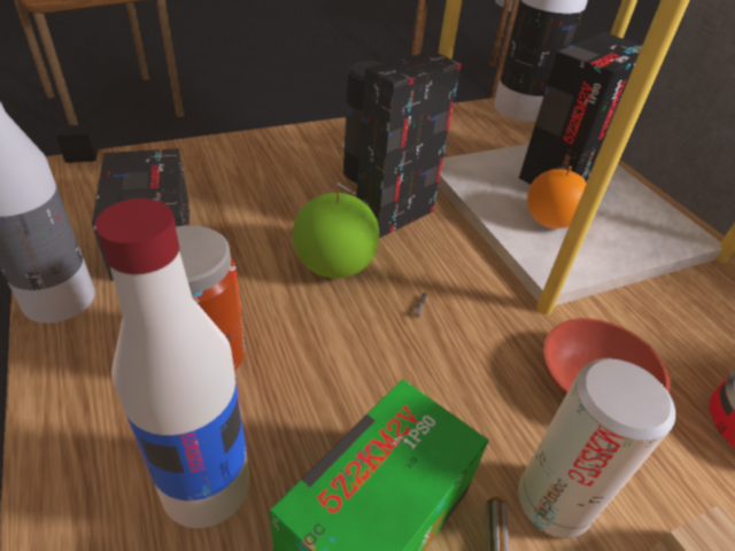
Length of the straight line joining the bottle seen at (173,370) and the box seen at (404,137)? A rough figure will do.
Approx. 343 mm
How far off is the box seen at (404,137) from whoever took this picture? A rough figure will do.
Approx. 525 mm
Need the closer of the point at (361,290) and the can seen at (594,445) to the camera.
The can seen at (594,445)
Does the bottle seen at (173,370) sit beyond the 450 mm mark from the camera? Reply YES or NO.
NO
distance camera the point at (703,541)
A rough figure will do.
Approx. 334 mm
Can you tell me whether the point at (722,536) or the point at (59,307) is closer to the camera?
The point at (722,536)
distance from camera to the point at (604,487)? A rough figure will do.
Approx. 319 mm
